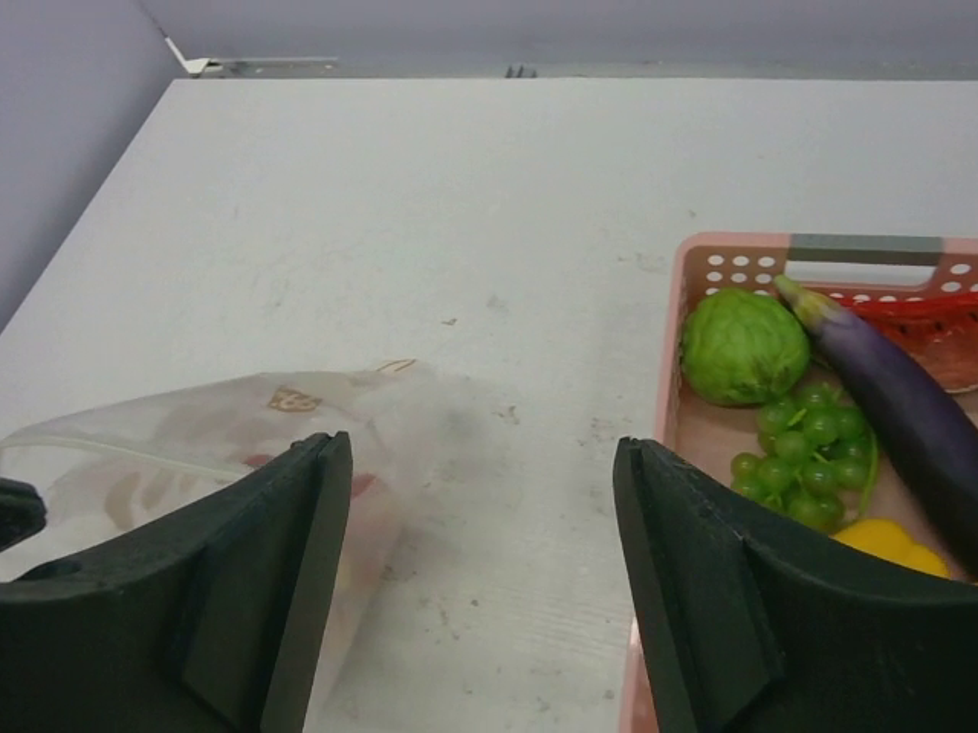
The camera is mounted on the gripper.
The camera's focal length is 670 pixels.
Q1. If this photo were rotated 90 degrees counterclockwise, would the eggplant at pixel x=945, y=461 end up nearer the bottom or top?
A1. Top.

Q2. Does the left half of the photo contain more or less of the eggplant at pixel x=945, y=461 than the right half?
A2. Less.

